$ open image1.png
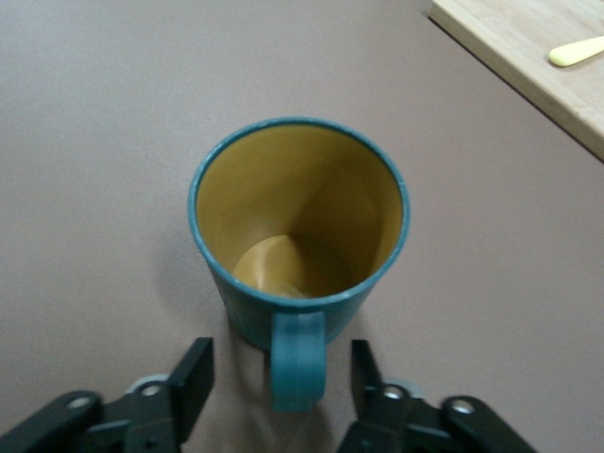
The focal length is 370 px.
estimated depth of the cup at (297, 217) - 22 cm
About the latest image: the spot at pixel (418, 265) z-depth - 23 cm
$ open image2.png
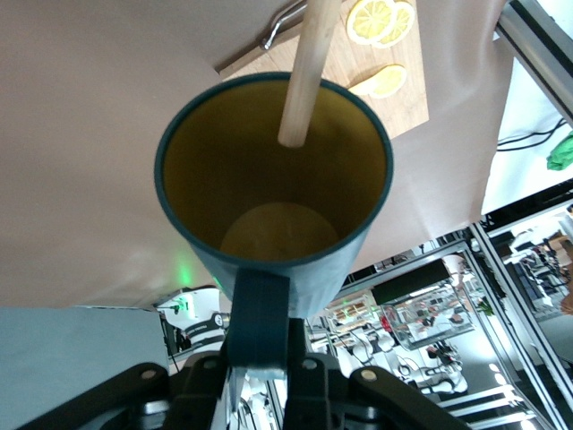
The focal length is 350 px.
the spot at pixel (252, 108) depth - 14 cm
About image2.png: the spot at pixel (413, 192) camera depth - 98 cm
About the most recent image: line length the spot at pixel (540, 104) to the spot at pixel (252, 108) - 85 cm
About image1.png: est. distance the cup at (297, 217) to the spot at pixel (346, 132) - 8 cm
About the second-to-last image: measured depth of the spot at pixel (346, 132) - 15 cm
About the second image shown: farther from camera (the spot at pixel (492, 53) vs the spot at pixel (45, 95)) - the spot at pixel (492, 53)
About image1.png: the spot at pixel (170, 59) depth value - 32 cm
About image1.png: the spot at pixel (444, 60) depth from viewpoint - 35 cm
